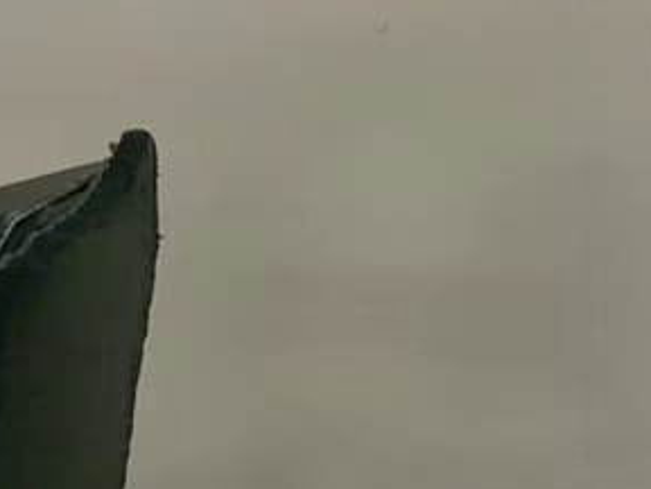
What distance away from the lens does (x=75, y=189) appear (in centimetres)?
8.2

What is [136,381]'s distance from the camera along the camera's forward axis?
0.09m

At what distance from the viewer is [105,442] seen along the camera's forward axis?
0.08 metres

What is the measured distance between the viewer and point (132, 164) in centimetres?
9.3

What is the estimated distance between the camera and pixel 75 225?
2.98 inches
